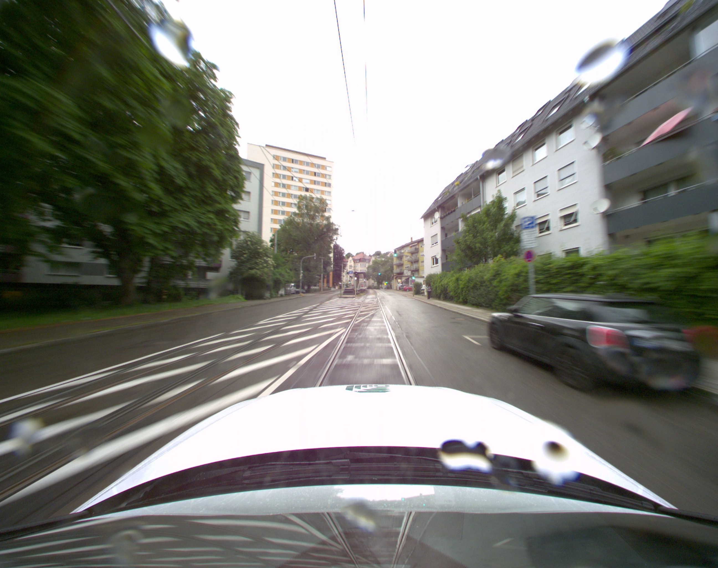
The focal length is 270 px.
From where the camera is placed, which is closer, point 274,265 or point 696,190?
point 696,190

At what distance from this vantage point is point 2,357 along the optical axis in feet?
21.2

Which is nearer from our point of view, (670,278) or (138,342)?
(670,278)

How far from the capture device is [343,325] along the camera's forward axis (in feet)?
33.4

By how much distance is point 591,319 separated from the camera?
4.03 m

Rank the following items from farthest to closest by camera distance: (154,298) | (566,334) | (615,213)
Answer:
(154,298) → (615,213) → (566,334)

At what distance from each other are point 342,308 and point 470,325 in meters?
8.96

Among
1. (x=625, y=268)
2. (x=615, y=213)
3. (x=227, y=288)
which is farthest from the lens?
(x=227, y=288)

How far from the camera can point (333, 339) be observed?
759 cm

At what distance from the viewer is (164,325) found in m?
11.3

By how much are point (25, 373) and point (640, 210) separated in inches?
880

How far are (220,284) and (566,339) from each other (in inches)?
1415

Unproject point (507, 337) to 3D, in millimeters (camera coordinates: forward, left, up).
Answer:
(6040, -3213, -1211)

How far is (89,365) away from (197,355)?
1.86 metres

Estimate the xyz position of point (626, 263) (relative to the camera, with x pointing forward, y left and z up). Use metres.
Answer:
(7.53, -7.37, 0.53)

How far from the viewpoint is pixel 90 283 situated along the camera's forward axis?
1085 inches

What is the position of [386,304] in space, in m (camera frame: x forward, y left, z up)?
(20.97, -1.74, -1.74)

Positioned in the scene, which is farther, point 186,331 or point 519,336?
point 186,331

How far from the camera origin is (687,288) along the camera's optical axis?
6160 millimetres

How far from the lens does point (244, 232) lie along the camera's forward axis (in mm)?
36181

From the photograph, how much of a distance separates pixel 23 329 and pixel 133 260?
10090mm

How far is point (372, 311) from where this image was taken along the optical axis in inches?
628

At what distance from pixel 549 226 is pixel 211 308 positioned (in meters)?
24.3
